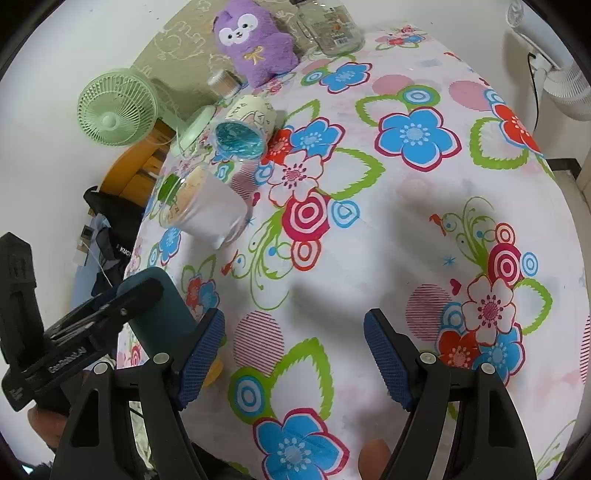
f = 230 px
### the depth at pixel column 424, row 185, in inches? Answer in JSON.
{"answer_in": 5.9}

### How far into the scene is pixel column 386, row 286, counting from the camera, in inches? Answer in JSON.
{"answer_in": 5.7}

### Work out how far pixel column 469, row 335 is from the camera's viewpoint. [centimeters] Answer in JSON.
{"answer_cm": 10.2}

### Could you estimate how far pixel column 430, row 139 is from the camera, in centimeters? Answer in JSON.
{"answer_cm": 15.6}

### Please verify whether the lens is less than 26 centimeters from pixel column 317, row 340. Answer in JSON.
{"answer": true}

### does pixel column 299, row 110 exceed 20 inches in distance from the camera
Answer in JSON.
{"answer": false}

